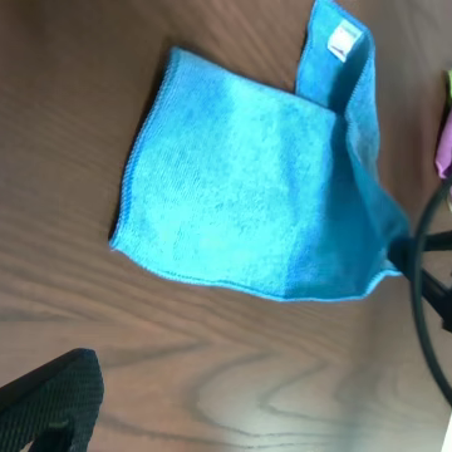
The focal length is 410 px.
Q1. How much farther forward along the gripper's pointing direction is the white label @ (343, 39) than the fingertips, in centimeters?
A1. 34.0

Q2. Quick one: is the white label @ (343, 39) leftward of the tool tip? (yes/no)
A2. no

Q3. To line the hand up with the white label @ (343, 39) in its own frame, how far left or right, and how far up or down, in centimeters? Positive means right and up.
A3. (5.5, 6.3)

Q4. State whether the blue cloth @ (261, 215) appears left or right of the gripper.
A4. left

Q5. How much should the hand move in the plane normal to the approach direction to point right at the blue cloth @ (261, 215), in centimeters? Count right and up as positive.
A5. (-1.7, -6.6)

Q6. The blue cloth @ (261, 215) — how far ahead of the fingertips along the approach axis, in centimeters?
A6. 23.2

